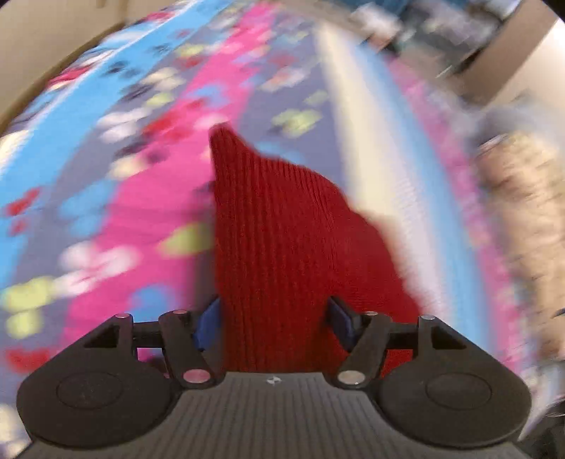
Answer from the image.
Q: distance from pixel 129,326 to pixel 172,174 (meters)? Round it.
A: 0.27 m
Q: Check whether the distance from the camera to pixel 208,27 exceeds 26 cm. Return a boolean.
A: true
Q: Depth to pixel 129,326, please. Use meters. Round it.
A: 0.08 m
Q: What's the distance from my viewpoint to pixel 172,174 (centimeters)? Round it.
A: 32 cm
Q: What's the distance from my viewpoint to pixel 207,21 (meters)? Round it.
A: 0.63 m
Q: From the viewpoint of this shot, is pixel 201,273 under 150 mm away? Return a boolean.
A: false
